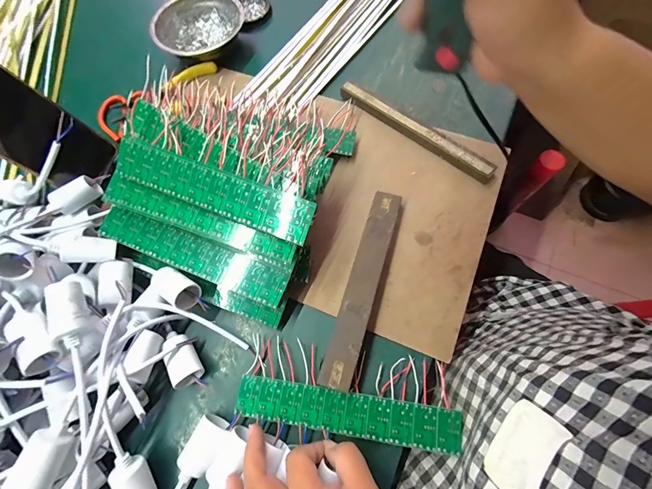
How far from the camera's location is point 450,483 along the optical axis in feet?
0.847

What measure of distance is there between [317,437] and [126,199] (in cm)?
29.1

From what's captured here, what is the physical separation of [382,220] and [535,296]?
0.226m

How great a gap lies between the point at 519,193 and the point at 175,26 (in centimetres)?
88.6

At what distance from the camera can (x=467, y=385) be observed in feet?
0.959

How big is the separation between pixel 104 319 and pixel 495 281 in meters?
0.459

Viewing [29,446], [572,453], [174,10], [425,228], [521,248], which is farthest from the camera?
[521,248]

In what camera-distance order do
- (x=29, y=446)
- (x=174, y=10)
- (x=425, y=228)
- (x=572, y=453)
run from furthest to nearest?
1. (x=174, y=10)
2. (x=425, y=228)
3. (x=29, y=446)
4. (x=572, y=453)

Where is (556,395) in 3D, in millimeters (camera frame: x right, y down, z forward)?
(151, 98, 203)

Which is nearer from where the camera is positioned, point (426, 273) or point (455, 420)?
point (455, 420)

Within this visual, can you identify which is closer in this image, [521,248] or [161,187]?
[161,187]

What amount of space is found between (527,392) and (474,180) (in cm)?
22.9

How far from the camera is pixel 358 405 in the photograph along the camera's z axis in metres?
0.287

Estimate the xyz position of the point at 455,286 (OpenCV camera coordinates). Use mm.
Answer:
(134, 44, 324)

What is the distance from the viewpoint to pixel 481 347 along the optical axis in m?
0.322

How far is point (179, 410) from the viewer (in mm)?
315

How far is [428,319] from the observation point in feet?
1.037

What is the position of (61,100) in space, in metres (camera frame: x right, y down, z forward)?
(-0.379, -0.206, 0.469)

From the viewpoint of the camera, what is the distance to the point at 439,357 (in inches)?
11.99

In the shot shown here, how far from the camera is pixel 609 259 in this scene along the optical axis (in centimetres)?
96.3

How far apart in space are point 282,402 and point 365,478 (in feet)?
0.306

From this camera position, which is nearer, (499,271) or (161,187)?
(161,187)

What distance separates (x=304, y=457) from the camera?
0.246m
